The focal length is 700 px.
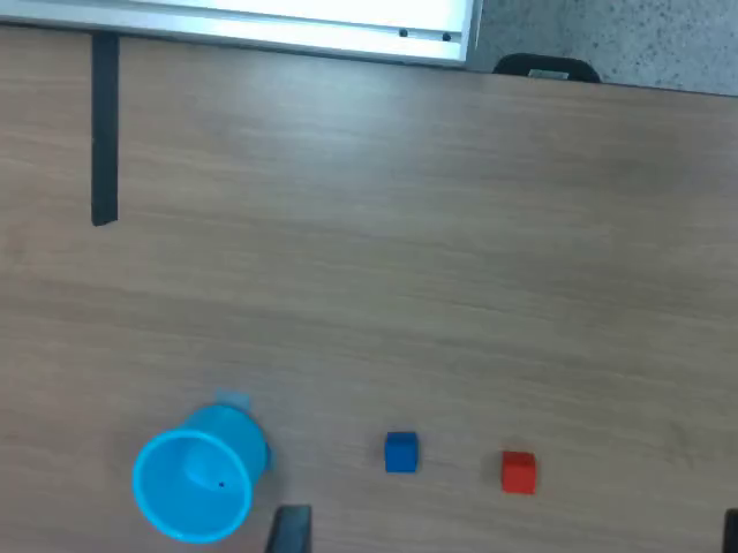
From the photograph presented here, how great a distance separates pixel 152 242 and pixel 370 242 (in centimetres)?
18.9

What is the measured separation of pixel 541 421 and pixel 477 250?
0.154 meters

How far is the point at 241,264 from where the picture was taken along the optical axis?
0.599m

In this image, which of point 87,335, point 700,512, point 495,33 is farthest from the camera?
point 495,33

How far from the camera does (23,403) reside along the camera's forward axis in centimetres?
66.0

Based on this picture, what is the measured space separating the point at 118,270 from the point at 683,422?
1.605 ft

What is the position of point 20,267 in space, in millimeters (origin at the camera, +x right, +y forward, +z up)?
(-307, 630, 10)

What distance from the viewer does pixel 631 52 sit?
127.7cm

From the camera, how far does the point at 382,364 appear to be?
600 mm

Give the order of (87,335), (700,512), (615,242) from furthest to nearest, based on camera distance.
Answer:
1. (87,335)
2. (700,512)
3. (615,242)

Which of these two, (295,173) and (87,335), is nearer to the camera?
(295,173)

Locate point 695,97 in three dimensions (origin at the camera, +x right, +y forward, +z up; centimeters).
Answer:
(24.0, 52.2, 13.3)

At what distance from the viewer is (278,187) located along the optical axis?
1.903 feet

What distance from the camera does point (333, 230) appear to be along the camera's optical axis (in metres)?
0.581

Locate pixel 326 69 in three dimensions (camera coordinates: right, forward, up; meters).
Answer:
(-0.032, 0.554, 0.164)

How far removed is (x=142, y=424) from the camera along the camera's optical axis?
647mm

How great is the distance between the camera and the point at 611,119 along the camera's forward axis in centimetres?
53.2

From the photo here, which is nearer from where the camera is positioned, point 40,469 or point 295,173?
point 295,173

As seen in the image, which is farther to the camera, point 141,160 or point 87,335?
point 87,335

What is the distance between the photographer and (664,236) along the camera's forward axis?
54.5 centimetres

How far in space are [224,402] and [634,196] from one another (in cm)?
38.4

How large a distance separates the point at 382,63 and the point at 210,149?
156mm

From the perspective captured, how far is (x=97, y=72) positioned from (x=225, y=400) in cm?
29.7
